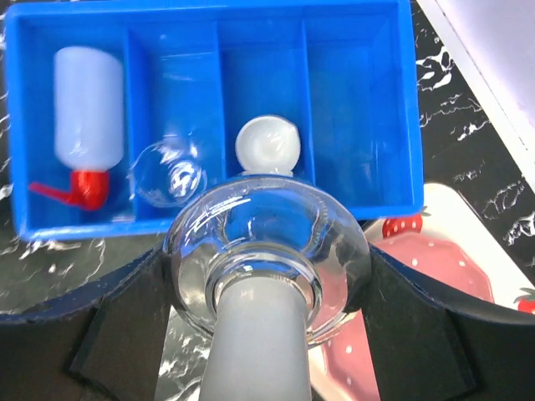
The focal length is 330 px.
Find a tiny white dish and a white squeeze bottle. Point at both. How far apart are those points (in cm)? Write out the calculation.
Tiny white dish: pixel (267, 144), depth ~ 34.0 cm
White squeeze bottle: pixel (88, 100), depth ~ 30.0 cm
Offset in the image plane ~ 17.0 cm
Depth offset = 34.0 - 30.0 = 4.0 cm
Distance = sqrt(offset in the image plane**2 + depth offset**2) = sqrt(17.0**2 + 4.0**2) = 17.5 cm
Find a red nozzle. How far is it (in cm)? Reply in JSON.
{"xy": [79, 188], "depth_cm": 30.3}
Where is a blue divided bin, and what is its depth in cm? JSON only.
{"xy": [359, 109], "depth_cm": 36.5}
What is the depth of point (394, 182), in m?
0.318
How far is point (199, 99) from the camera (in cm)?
35.5
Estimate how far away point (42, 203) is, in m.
0.284
